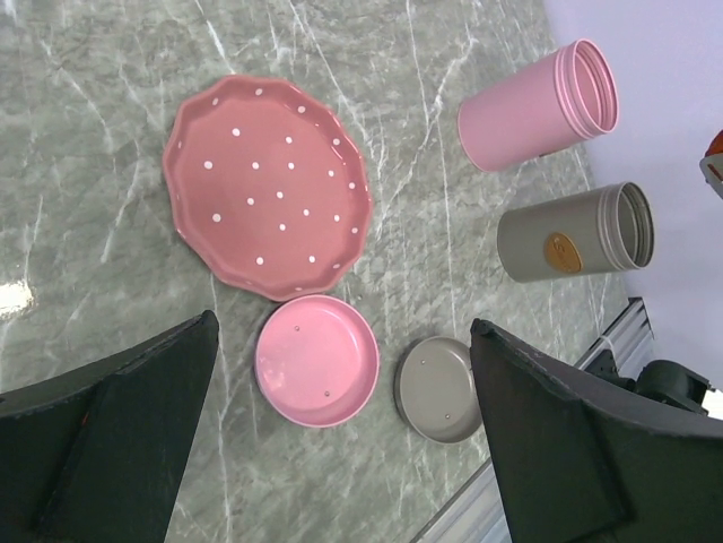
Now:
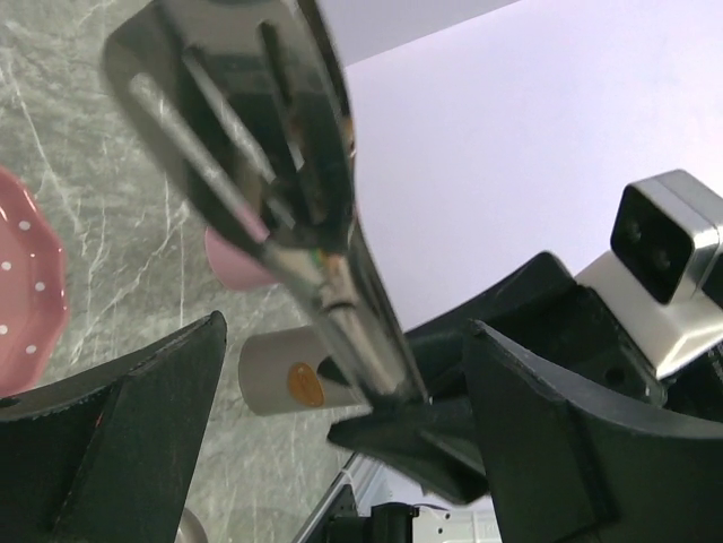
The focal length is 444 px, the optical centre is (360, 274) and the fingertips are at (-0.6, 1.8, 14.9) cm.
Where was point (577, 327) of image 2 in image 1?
out of view
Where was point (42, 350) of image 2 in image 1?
[361, 231]
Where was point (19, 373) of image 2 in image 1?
[350, 248]
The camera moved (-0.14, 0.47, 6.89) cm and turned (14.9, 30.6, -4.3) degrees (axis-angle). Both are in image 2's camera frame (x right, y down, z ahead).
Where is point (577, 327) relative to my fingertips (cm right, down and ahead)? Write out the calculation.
Same point in image 1: out of view, so can't triangulate
Depth by eye: about 19.5 cm
Right of the camera: about 9.7 cm
Down from the camera: about 2.4 cm
From the fingertips = (right, down, depth) - fingertips = (9.7, 2.4, 19.5) - (-0.6, 1.8, 14.9) = (10.3, 0.6, 4.6) cm
Between the fingers? no
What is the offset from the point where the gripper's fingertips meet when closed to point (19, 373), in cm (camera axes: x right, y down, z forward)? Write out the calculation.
Same point in image 1: (350, 248)
Lens distortion: too large to triangulate
Depth by eye: about 29.0 cm
Right of the camera: about -22.6 cm
Down from the camera: about 6.6 cm
From the fingertips = (right, down, depth) - fingertips = (-22.6, 6.6, 29.0) - (-0.6, 1.8, 14.9) = (-22.0, 4.8, 14.1) cm
Between the fingers? no
